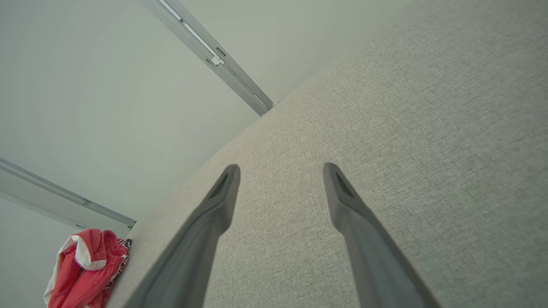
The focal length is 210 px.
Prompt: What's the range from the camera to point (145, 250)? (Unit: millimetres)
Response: 431 millimeters

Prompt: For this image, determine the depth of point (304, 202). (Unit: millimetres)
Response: 221 millimeters

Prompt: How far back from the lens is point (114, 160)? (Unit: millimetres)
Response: 896 millimeters

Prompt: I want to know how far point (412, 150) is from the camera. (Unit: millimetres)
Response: 178 millimeters

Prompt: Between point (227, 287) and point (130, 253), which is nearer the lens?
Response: Point (227, 287)

